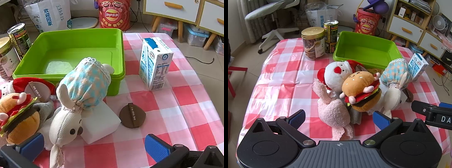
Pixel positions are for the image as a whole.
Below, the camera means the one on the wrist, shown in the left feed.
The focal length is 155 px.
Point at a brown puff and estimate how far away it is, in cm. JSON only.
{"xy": [132, 116], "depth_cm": 29.2}
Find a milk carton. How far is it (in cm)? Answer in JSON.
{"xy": [155, 63], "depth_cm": 27.7}
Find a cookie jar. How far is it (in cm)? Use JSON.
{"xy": [2, 59], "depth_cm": 35.6}
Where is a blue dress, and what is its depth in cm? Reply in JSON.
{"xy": [80, 90], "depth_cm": 21.3}
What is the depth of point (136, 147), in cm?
26.1
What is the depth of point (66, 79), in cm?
23.4
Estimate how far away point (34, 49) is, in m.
0.401
